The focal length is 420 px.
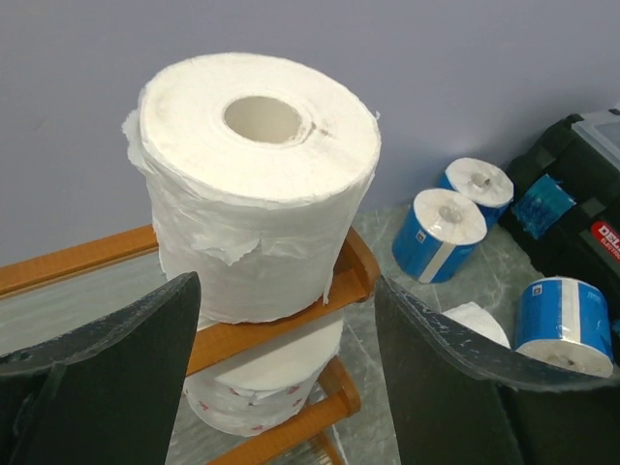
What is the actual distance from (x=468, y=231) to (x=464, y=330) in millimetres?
534

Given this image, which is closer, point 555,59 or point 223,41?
point 223,41

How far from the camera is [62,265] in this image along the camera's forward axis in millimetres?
242

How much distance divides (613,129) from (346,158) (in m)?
0.65

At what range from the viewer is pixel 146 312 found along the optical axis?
102mm

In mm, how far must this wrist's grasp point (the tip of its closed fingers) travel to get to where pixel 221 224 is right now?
41

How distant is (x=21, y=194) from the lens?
0.47m

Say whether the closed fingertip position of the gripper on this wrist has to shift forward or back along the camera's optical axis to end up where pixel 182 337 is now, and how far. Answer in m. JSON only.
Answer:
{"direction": "back", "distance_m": 0.022}

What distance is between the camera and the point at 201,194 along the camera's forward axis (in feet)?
0.53

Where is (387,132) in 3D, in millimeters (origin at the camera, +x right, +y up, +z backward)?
(110, 143, -601)

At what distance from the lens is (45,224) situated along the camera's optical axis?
0.52 m

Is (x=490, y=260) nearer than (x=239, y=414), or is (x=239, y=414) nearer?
(x=239, y=414)

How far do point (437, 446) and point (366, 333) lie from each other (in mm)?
510

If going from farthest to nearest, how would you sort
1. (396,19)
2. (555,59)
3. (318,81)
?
(555,59)
(396,19)
(318,81)

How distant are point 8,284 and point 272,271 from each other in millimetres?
155

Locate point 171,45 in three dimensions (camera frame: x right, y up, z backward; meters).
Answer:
(-0.133, 0.181, -0.400)

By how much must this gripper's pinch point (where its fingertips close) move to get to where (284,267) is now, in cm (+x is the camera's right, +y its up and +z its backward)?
(-0.3, 0.2, -4.6)

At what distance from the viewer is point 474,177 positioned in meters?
0.68

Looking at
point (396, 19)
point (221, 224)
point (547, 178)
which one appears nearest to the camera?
point (221, 224)

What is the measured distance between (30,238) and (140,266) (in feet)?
1.20

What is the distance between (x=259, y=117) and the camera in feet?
0.68

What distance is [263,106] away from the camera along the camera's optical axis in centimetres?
20.6

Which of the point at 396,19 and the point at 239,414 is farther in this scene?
the point at 396,19

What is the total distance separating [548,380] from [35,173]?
529 mm

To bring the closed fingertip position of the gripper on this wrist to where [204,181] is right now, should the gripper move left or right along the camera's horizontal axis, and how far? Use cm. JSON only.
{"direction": "left", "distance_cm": 3.2}

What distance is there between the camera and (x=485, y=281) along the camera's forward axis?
678 mm

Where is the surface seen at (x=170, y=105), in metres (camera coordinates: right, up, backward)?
(-0.063, 0.057, -0.188)
